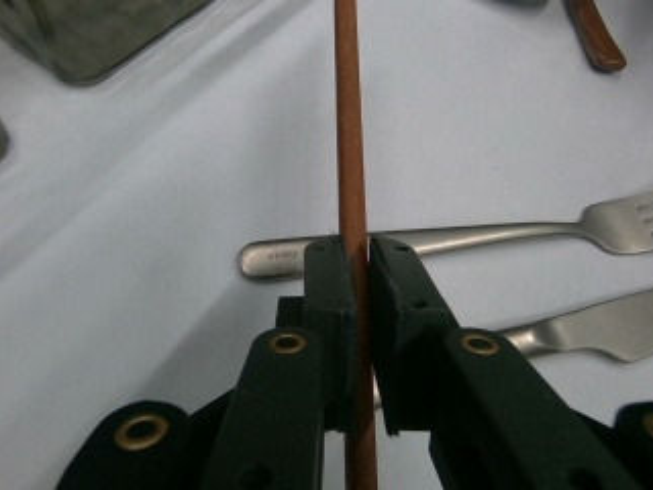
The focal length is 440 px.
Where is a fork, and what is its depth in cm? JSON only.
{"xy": [639, 223], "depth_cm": 17.3}
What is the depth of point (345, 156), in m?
0.108
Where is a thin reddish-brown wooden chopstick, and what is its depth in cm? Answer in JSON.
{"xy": [349, 145], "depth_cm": 10.9}
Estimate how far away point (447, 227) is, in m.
0.159
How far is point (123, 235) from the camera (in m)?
0.138
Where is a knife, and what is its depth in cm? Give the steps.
Location: (633, 325)
Endpoints: (623, 296), (640, 358)
Size in the image = √((640 − 623)² + (358 − 296)²) = 64 px
Real size ≈ 2.1 cm
Depth = focal length × real size ÷ size in the image = 440 × 2.1 ÷ 64 = 14.4 cm
